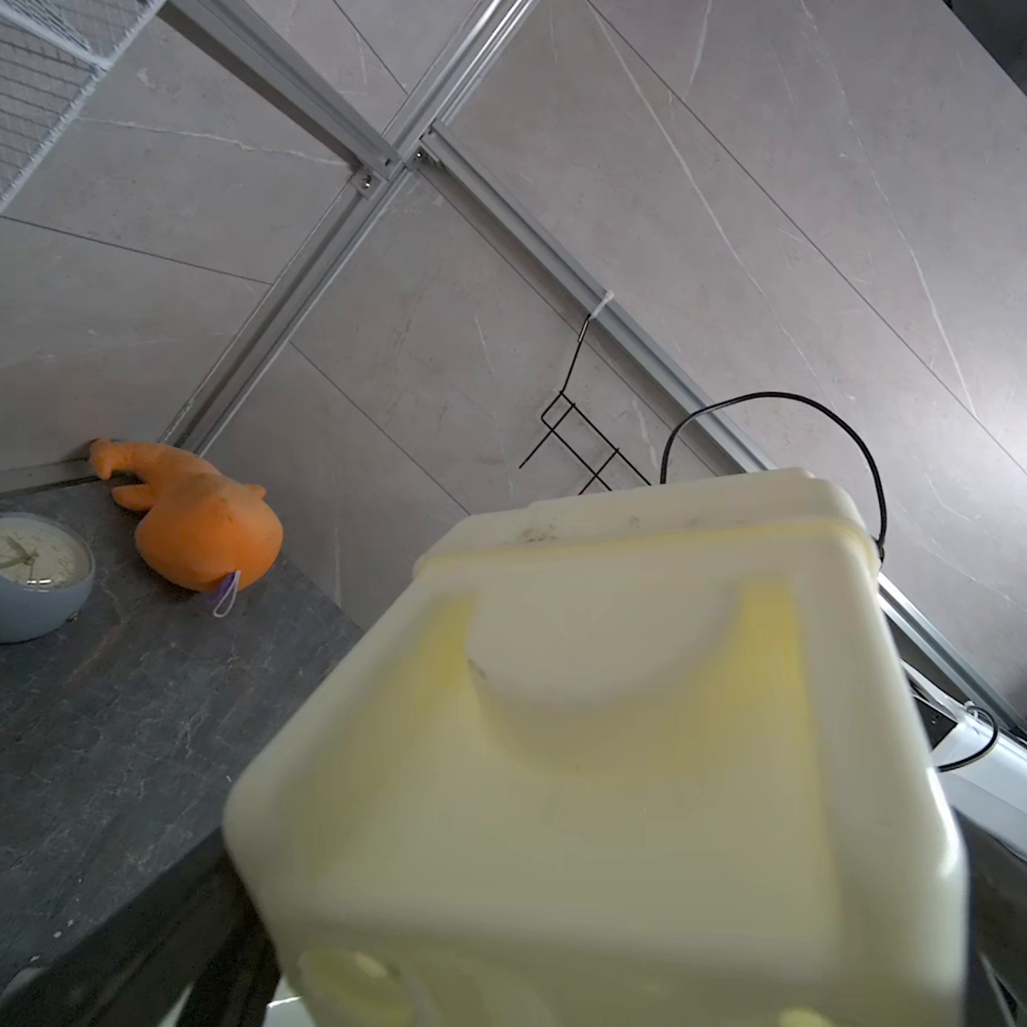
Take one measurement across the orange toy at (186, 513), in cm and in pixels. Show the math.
True span ≈ 22.1 cm
Edges: (90, 446), (267, 570)
Span in the image = √((267 − 90)² + (570 − 446)²) = 216 px
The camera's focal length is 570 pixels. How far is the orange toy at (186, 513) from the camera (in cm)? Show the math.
Depth = focal length × true span ÷ span in the image = 570 × 22.1 ÷ 216 = 58.3 cm
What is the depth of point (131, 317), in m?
0.531
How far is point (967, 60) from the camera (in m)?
0.599
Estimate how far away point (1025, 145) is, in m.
0.606
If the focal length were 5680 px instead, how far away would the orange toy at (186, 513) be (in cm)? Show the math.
Depth = focal length × true span ÷ span in the image = 5680 × 22.1 ÷ 216 = 581.1 cm
